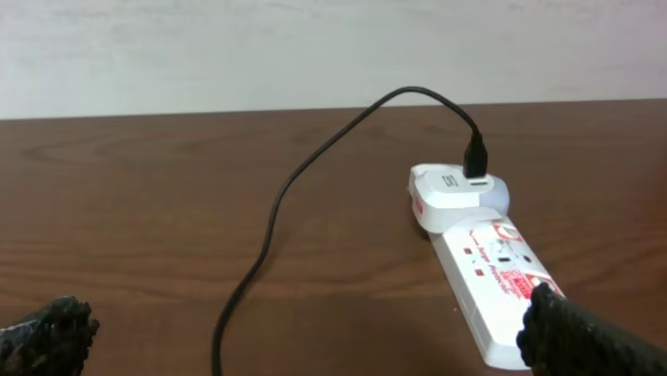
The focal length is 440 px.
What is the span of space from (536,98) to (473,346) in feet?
1.52

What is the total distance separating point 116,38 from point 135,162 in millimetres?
178

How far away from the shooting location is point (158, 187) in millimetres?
442

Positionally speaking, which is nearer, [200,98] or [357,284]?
[357,284]

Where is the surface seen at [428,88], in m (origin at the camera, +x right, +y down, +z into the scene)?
(0.130, -0.137, 0.615)

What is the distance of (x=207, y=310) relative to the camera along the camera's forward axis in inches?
12.07

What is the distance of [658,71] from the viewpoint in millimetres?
635

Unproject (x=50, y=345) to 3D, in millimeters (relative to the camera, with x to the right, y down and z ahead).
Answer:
(-51, 28, 75)

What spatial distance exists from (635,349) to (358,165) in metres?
0.41

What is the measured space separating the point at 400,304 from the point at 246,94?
385mm

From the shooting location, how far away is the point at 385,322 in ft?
0.99

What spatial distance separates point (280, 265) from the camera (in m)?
0.35

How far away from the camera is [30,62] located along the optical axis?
1.757 feet

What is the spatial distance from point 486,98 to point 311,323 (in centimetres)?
45.9

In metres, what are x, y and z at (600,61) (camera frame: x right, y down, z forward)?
(0.360, -0.172, 0.618)

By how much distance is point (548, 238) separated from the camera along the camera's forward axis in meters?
0.39

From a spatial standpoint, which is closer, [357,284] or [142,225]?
[357,284]

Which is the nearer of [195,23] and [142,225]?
[142,225]

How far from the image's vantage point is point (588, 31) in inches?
23.38

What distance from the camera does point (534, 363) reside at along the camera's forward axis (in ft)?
0.31

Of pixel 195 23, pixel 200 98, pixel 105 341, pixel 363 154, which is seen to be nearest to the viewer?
pixel 105 341

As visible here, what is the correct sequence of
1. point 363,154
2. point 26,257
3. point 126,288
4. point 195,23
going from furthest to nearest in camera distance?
point 195,23 > point 363,154 > point 26,257 > point 126,288

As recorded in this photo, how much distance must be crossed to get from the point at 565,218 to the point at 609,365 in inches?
14.69
